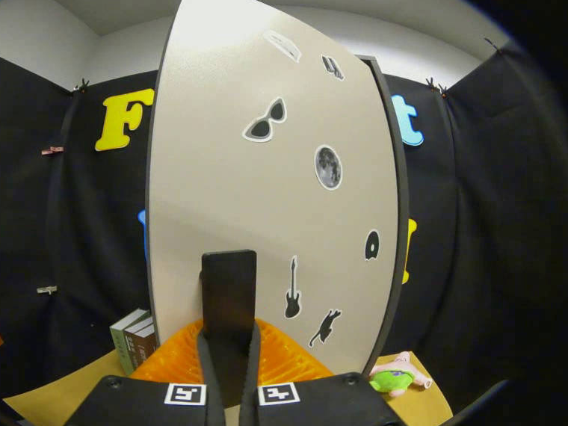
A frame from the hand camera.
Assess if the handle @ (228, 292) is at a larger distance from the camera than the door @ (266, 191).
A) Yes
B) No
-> B
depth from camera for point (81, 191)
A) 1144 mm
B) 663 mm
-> B
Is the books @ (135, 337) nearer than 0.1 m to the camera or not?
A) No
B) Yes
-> A
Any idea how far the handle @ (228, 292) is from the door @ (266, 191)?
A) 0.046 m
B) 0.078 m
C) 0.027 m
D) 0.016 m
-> B
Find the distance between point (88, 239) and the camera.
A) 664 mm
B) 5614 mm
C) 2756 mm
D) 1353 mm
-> A
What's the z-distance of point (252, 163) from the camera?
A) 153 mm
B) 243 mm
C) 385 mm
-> A
